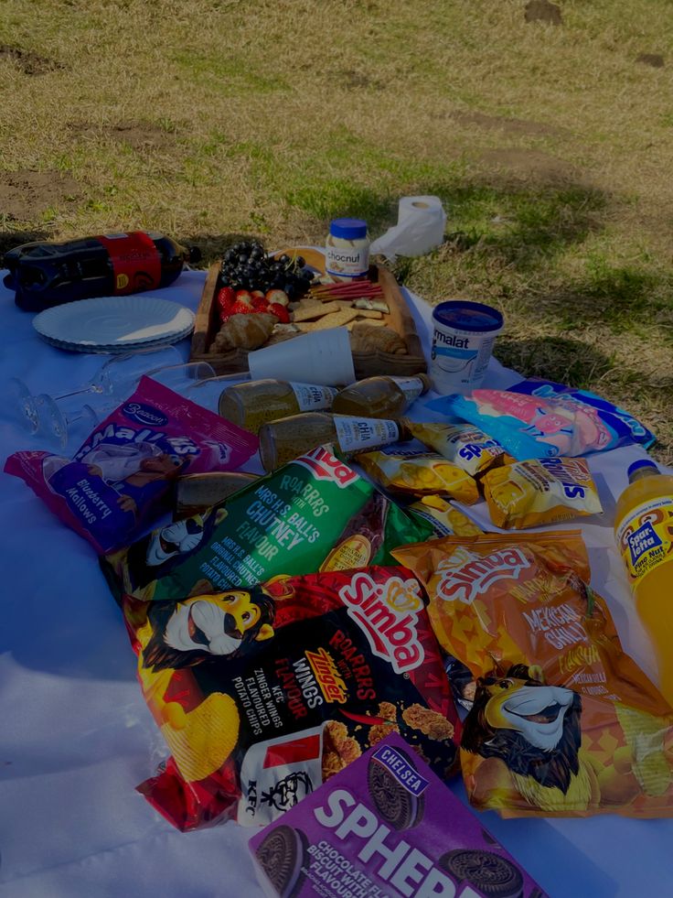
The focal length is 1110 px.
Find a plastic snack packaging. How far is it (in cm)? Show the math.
Pixel: (287, 687)
Endpoints: (158, 723), (438, 646)
Apparent size = √((438 − 158)² + (723 − 646)²) = 290 px
Physical size ≈ 22.9 cm
Depth = focal length × physical size ÷ apparent size = 1110 × 22.9 ÷ 290 = 87.7 cm
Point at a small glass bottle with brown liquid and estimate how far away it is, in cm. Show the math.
Pixel: (323, 432)
Endpoints: (261, 441), (407, 427)
Apparent size = √((407 − 261)² + (441 − 427)²) = 147 px
Physical size ≈ 15.4 cm
Depth = focal length × physical size ÷ apparent size = 1110 × 15.4 ÷ 147 = 116.3 cm
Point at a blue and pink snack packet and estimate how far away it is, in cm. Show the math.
Pixel: (133, 463)
Endpoints: (45, 502), (228, 421)
Apparent size = √((228 − 45)² + (502 − 421)²) = 200 px
Physical size ≈ 19.9 cm
Depth = focal length × physical size ÷ apparent size = 1110 × 19.9 ÷ 200 = 110.4 cm
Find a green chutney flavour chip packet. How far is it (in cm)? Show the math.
Pixel: (268, 534)
Endpoints: (106, 575), (427, 523)
Apparent size = √((427 − 106)² + (575 − 523)²) = 325 px
Physical size ≈ 29.3 cm
Depth = focal length × physical size ÷ apparent size = 1110 × 29.3 ÷ 325 = 100.1 cm
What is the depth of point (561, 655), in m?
0.918
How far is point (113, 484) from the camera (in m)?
1.075
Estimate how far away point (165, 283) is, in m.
1.657
